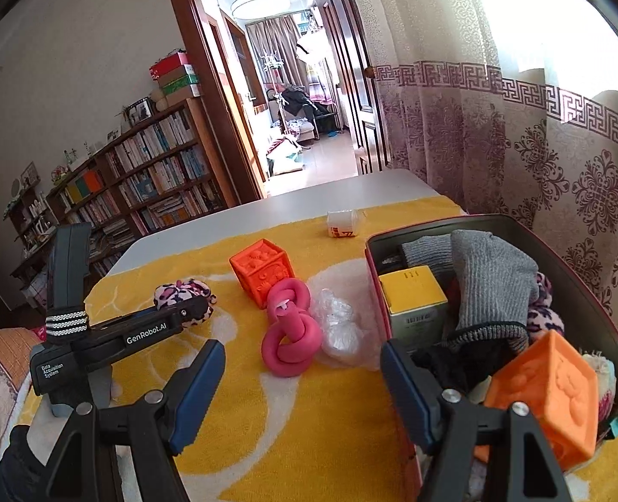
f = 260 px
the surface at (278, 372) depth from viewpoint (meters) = 0.203
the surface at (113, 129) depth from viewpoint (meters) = 1.368
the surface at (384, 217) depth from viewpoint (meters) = 0.404
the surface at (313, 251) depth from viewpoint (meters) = 0.370
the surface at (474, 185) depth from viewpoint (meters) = 0.410
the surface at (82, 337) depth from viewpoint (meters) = 0.115
